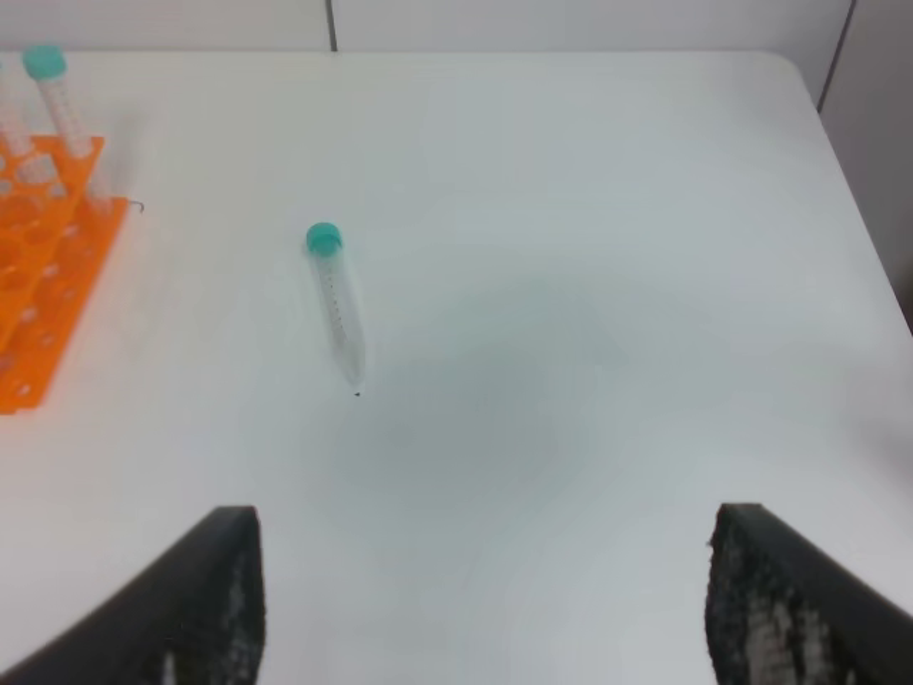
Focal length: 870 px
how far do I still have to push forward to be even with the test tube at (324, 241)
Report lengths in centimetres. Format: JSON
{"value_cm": 43.2}
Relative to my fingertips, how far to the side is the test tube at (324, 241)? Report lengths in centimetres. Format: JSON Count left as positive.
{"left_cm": 7.4}
